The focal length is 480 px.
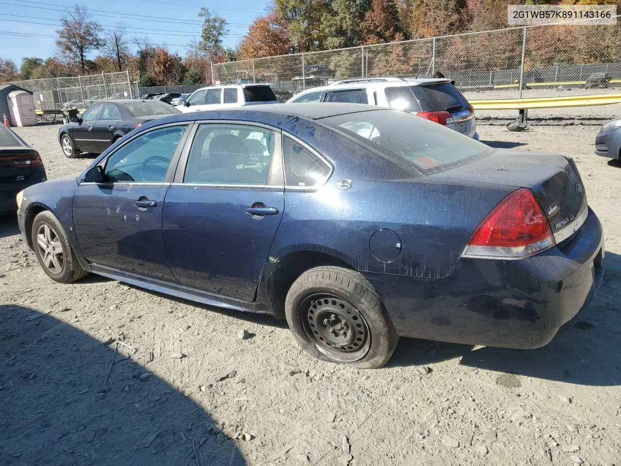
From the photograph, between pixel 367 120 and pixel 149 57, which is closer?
pixel 367 120

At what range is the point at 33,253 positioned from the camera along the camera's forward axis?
5676 millimetres

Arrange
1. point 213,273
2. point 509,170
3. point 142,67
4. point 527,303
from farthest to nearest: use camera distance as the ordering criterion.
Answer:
point 142,67, point 213,273, point 509,170, point 527,303

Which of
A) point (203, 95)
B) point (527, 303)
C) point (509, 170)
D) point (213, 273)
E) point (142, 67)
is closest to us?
point (527, 303)

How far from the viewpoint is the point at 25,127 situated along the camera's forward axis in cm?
2822

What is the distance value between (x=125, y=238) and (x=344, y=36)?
48.8m

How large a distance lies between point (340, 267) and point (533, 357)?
1.35 metres

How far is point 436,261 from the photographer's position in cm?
244

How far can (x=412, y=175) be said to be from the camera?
2664mm

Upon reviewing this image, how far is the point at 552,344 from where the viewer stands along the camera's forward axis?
3.08m

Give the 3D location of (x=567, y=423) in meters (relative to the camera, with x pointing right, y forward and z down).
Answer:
(1.29, 2.38, 0.95)

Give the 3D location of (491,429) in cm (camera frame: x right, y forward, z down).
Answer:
(91, 239, 99)

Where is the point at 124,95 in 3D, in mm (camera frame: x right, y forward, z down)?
(-11563, 29562, -8548)

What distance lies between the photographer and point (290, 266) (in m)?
3.03

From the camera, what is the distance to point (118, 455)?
2393mm

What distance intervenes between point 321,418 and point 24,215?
378 cm

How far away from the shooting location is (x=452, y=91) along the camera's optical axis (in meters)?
8.66

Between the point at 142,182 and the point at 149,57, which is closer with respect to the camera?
the point at 142,182

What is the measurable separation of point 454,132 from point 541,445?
2.30m

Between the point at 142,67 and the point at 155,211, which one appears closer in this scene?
the point at 155,211

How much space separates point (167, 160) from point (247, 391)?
1.86 m

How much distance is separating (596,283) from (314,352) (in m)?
1.74

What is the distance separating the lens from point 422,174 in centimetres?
269
